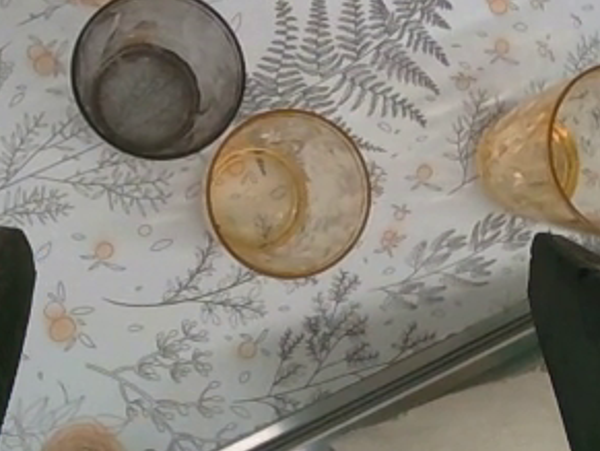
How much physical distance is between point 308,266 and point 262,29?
144mm

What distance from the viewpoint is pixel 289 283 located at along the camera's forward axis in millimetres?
429

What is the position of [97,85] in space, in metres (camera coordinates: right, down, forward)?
(-0.101, -0.070, 0.395)

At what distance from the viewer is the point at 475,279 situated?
1.503ft

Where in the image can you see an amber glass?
(289, 192)

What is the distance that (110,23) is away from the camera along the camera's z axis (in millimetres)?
347

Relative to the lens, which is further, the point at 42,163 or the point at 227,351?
the point at 227,351

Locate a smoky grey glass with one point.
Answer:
(159, 73)

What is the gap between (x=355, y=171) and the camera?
36.4cm

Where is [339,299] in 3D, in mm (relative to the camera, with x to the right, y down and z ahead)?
(21, 39, 437)

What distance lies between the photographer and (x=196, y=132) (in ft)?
1.289

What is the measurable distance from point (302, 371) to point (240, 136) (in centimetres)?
13.4

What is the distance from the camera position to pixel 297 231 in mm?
423

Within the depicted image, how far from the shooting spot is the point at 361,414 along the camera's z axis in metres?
0.437

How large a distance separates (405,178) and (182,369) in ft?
0.514

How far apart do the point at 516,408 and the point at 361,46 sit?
0.205m

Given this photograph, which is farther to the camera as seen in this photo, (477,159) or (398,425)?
(477,159)

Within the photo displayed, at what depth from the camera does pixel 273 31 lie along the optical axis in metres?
0.427

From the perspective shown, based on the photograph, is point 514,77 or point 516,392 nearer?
point 516,392
